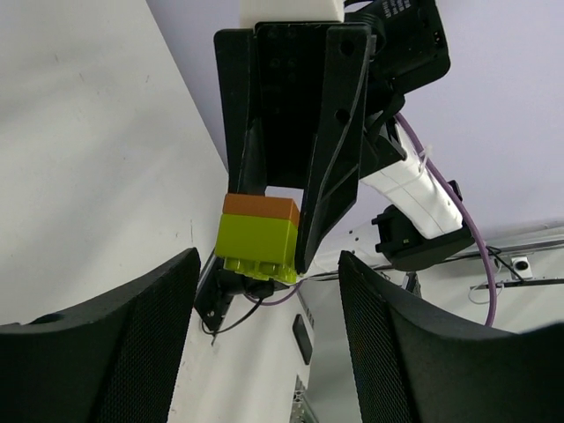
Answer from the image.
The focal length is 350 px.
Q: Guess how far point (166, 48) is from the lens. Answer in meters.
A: About 0.695 meters
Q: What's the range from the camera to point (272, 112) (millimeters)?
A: About 199 millimeters
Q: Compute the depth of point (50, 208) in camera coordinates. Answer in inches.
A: About 15.8 inches
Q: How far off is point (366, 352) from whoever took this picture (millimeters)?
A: About 101 millimeters
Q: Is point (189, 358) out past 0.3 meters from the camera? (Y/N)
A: Y
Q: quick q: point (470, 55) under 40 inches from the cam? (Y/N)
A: Y
